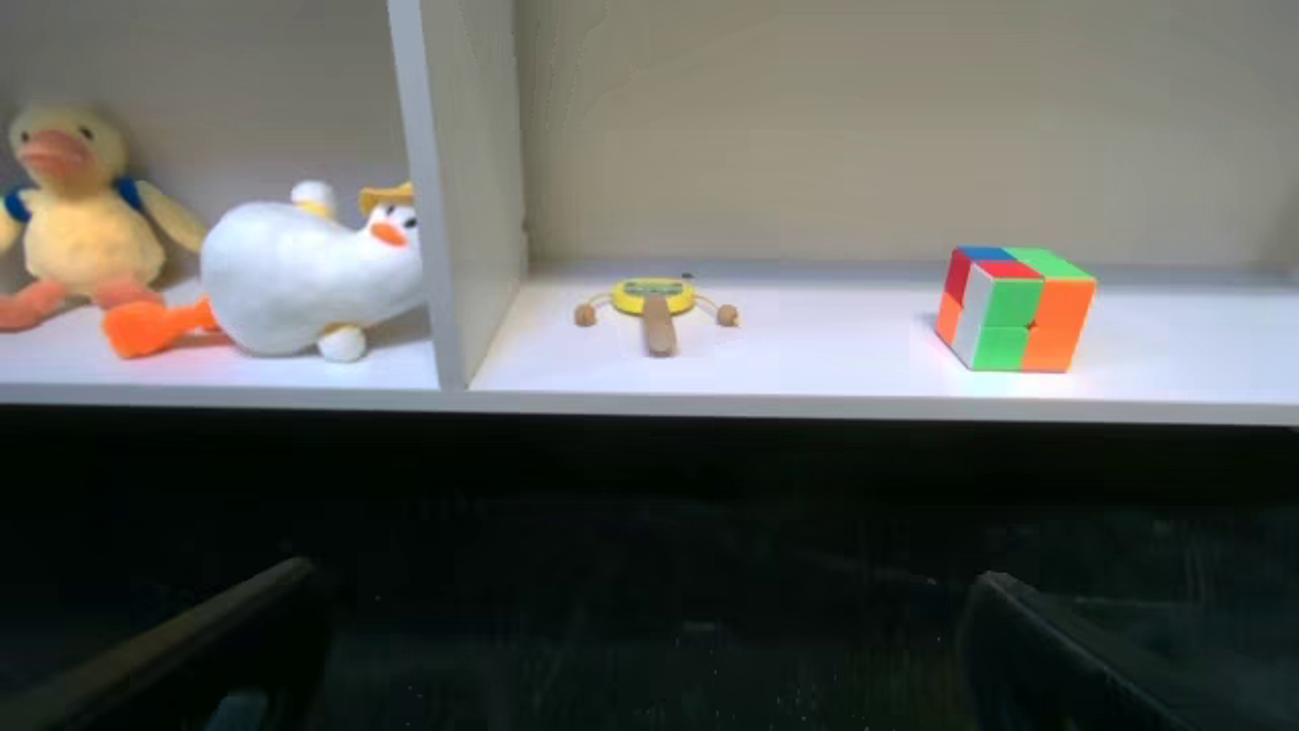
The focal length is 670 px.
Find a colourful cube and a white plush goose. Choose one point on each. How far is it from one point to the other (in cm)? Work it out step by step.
Colourful cube: pixel (1013, 307), depth ≈ 31.4 cm
White plush goose: pixel (307, 275), depth ≈ 31.0 cm
Difference in the image plane ≈ 33.3 cm
Depth difference = 31.4 - 31.0 = 0.4 cm
Total distance = sqrt(difference in the image plane^2 + depth difference^2) = sqrt(33.3^2 + 0.4^2) = 33.3 cm
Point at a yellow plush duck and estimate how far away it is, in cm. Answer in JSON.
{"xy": [78, 214], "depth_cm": 37.7}
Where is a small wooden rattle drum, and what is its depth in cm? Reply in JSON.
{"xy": [656, 307], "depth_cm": 38.2}
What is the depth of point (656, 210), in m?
0.454
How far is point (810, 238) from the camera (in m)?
0.468
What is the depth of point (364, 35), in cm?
39.2
